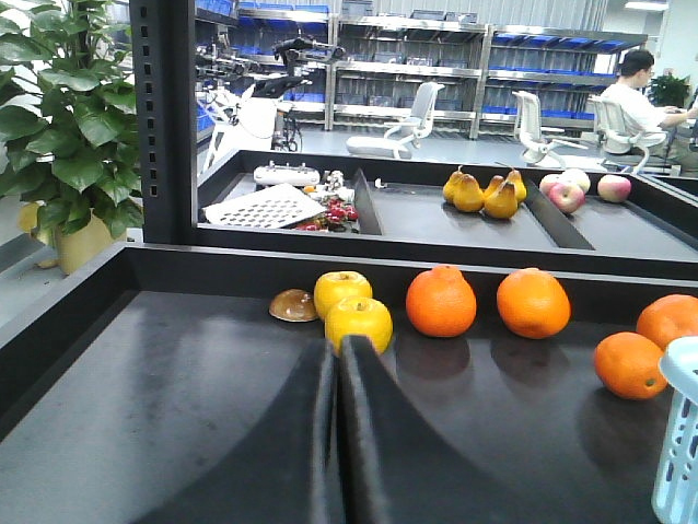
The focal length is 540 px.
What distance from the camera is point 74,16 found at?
2.014 meters

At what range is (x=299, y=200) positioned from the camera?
1.162m

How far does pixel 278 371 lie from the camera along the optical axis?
2.097ft

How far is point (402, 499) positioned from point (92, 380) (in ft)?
1.984

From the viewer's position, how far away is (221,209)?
115.9 cm

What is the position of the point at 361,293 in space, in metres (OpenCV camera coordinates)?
(0.018, 0.043, 0.726)

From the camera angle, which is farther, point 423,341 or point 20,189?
point 20,189

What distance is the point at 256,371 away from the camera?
635mm

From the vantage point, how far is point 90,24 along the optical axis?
81.01 inches

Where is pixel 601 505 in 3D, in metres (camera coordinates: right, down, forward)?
(0.220, 0.212, 0.489)

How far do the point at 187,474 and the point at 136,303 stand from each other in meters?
0.348

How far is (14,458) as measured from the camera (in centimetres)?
47.5

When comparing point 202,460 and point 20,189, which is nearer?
point 202,460

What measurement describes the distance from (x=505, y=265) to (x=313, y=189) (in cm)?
58.5

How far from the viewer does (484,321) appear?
2.647ft

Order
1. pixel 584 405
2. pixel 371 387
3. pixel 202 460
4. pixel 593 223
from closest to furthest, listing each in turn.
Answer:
pixel 371 387
pixel 202 460
pixel 584 405
pixel 593 223

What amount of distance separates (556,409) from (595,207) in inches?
39.42
